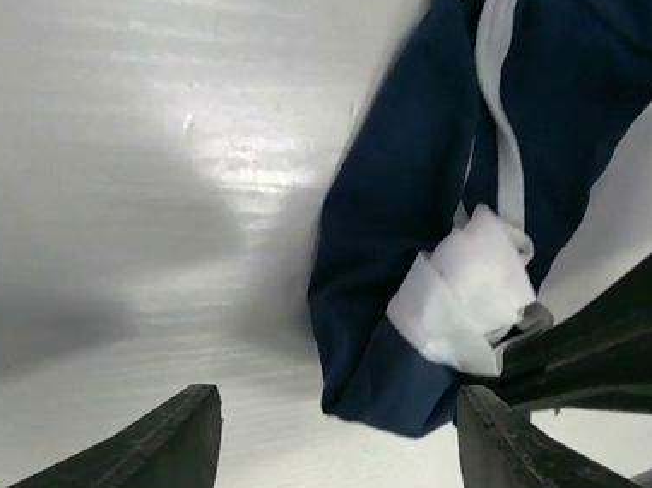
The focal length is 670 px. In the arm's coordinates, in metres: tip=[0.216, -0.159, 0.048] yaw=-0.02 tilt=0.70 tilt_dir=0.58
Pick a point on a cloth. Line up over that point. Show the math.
Cloth: pixel (551, 35)
Going straight down, the gripper lands at: (249, 316)
Offset right in the picture ≈ 0.098 m
Offset up in the picture ≈ 0.064 m
Picture right, in the arm's axes = (cos(yaw), sin(yaw)) = (cos(-0.02), sin(-0.02)) = (1.000, -0.020)
Picture up, in the arm's axes = (-sin(yaw), cos(yaw)) = (0.020, 1.000)
Move = offset right × picture right + offset up × picture up = 0.098 × (1.000, -0.020) + 0.064 × (0.020, 1.000) = (0.099, 0.062) m
Goal = tip + move = (0.216, -0.159) + (0.099, 0.062) = (0.315, -0.097) m
Length of the move = √(0.099² + 0.062²) = 0.117 m
Lined up already (within 0.02 m)? 0.117 ≥ 0.02, so no
